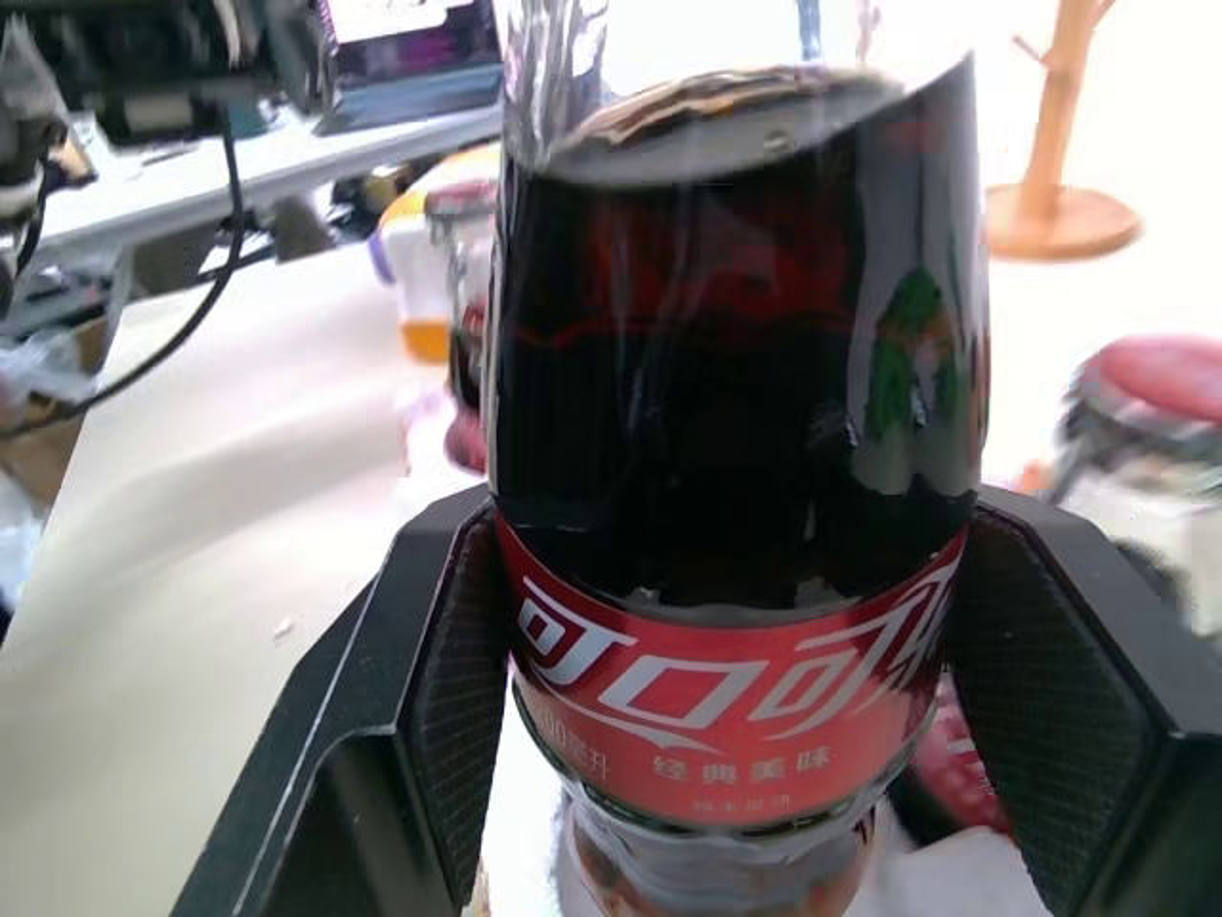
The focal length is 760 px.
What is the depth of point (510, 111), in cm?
6.5
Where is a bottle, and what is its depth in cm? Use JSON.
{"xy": [728, 688], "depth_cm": 6.5}
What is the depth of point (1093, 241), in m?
0.531
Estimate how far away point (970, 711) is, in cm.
7.7
